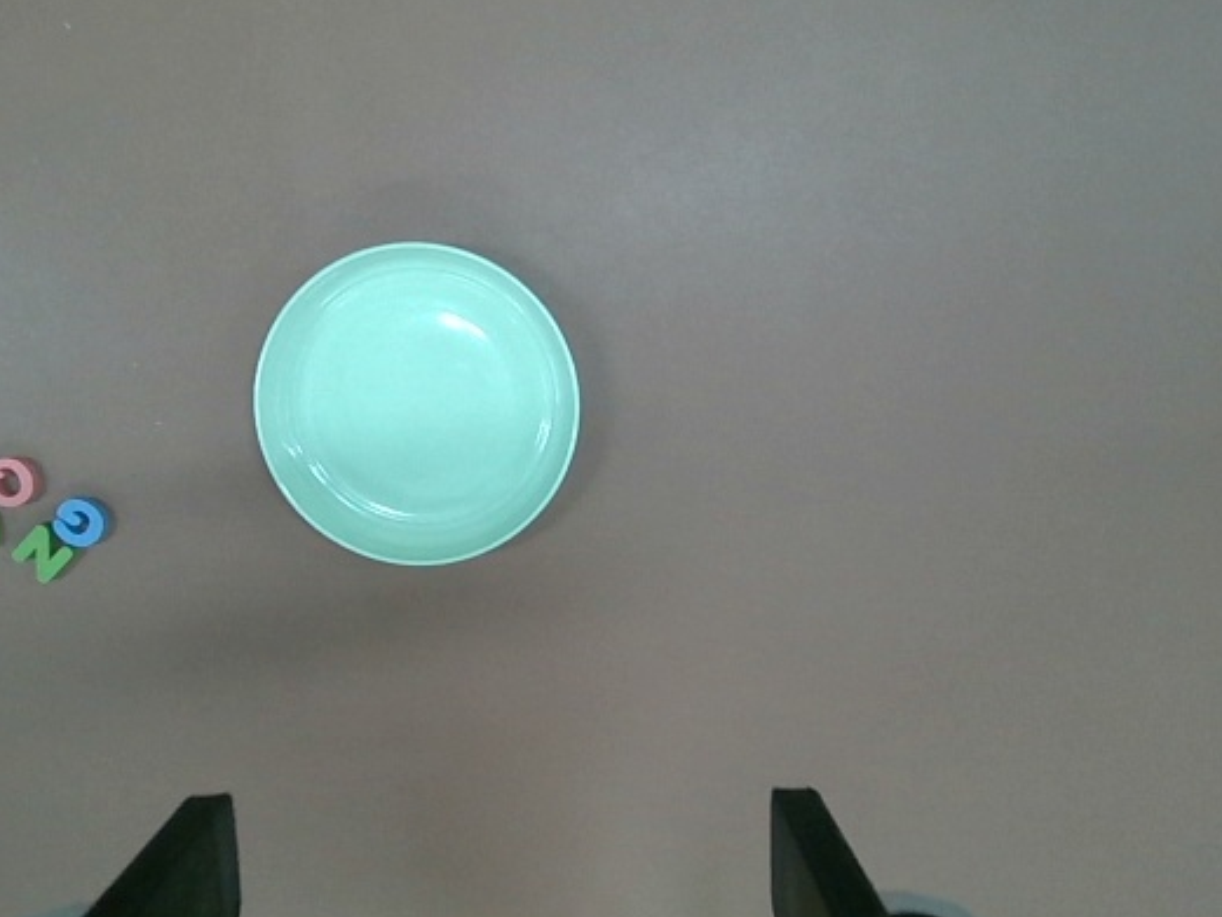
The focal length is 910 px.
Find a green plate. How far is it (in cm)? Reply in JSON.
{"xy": [416, 399], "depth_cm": 57.5}
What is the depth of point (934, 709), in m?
0.626
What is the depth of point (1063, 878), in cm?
65.2
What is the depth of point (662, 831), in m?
0.640
